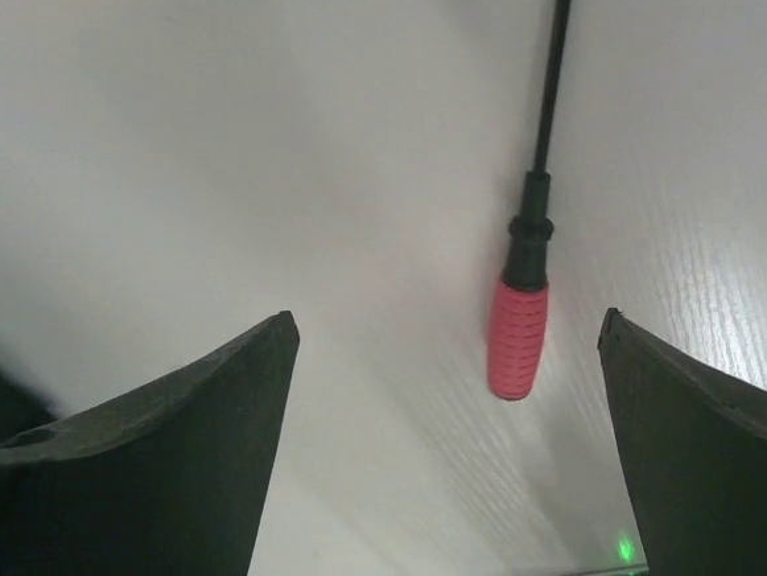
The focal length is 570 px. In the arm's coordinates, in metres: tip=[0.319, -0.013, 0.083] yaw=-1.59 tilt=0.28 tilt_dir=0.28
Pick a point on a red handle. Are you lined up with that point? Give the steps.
Red handle: at (516, 330)
Going straight down, the gripper lands at: (464, 195)
Error right in the picture: about 0.022 m
Error up in the picture: about -0.045 m
Picture right, in the arm's axes = (cos(yaw), sin(yaw)) = (cos(-1.59), sin(-1.59)) = (-0.019, -1.000)
Picture up, in the arm's axes = (-sin(yaw), cos(yaw)) = (1.000, -0.019)
Move = error right * picture right + error up * picture up = 0.022 * (-0.019, -1.000) + (-0.045) * (1.000, -0.019) = (-0.045, -0.021) m
Goal = tip + move = (0.319, -0.013) + (-0.045, -0.021) = (0.274, -0.034) m
Length of the move = sqrt((-0.045)^2 + (-0.021)^2) = 0.050 m
Lined up (within 0.02 m)? 0.050 >= 0.02, so no
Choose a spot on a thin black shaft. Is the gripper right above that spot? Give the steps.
Thin black shaft: at (555, 46)
Going straight down, the gripper lands at: (464, 195)
Error right in the picture: about 0.027 m
Error up in the picture: about 0.054 m
Picture right, in the arm's axes = (cos(yaw), sin(yaw)) = (cos(-1.59), sin(-1.59)) = (-0.019, -1.000)
Picture up, in the arm's axes = (-sin(yaw), cos(yaw)) = (1.000, -0.019)
Move = error right * picture right + error up * picture up = 0.027 * (-0.019, -1.000) + 0.054 * (1.000, -0.019) = (0.053, -0.028) m
Goal = tip + move = (0.319, -0.013) + (0.053, -0.028) = (0.372, -0.041) m
Length of the move = sqrt(0.053^2 + (-0.028)^2) = 0.060 m
Lined up (within 0.02 m)? 0.060 >= 0.02, so no
